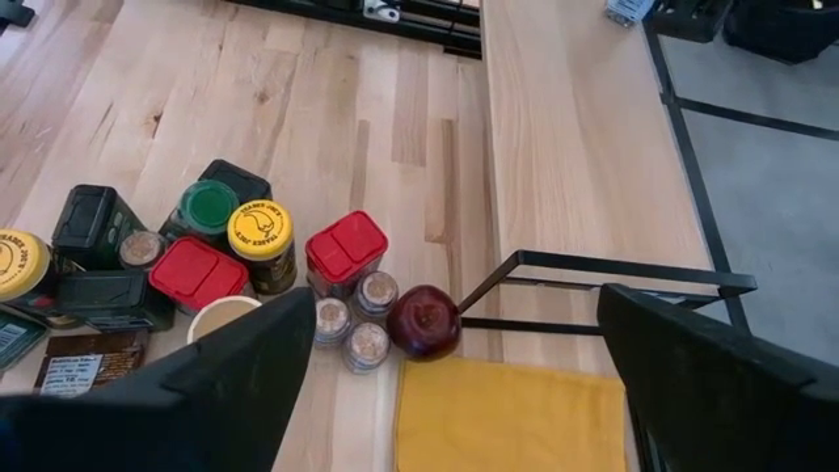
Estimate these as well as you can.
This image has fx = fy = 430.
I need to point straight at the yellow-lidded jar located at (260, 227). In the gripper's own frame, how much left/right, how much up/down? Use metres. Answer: left 0.135 m; down 0.057 m
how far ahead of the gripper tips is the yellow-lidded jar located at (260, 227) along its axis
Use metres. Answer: 0.218 m
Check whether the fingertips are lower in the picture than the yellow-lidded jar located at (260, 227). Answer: yes
